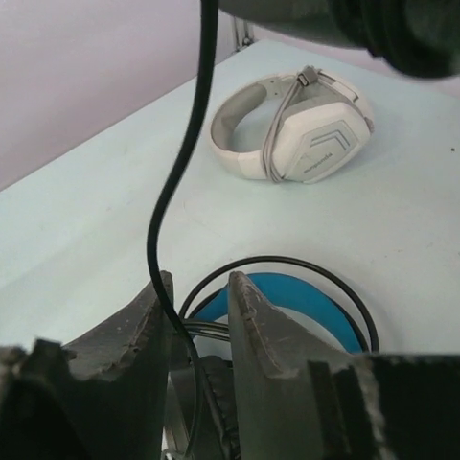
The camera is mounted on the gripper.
<question>Suppose a laser rangefinder on the camera measures both. Which reflection returns later, the white headphones or the earcup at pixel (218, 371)?
(A) the white headphones
(B) the earcup</question>
<answer>(A) the white headphones</answer>
<question>Would the earcup need a longer hook than the white headphones to pull it in to the camera?
(A) yes
(B) no</question>
<answer>(B) no</answer>
<question>Which has fewer pixel columns between it and the image's left edge: the earcup or the white headphones?
(A) the white headphones
(B) the earcup</question>
<answer>(B) the earcup</answer>
<question>In a left-right flipped copy of this picture, which side would the earcup be on relative to the white headphones, right or left?
(A) right
(B) left</question>
<answer>(A) right</answer>
<question>If the picture loses rows of pixels from its top, does the earcup outlast the white headphones?
(A) no
(B) yes</question>
<answer>(B) yes</answer>
